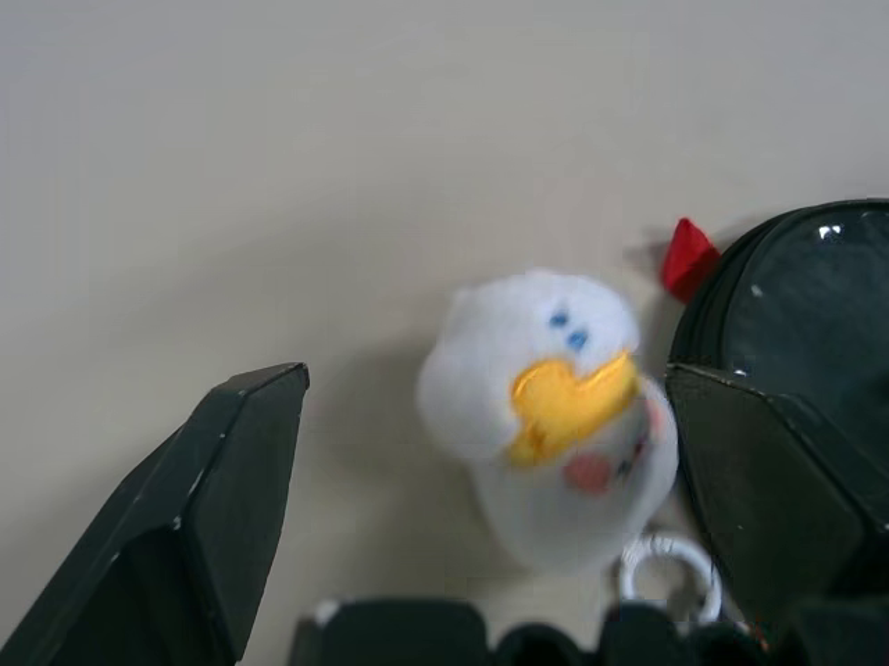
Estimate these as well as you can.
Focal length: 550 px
Prompt: Check whether the width of the small white-and-yellow ball charm at (547, 415) is under 0.02 meters.
Response: nope

Prompt: Give me the range from the camera to the small white-and-yellow ball charm at (547, 415). Use m. No need to be exact. Answer in a sentence.
Response: It's 0.11 meters away.

Prompt: Compute the real length of the small white-and-yellow ball charm at (547, 415). Use m. No need to be exact. Tell me briefly.
Response: Around 0.07 meters long.

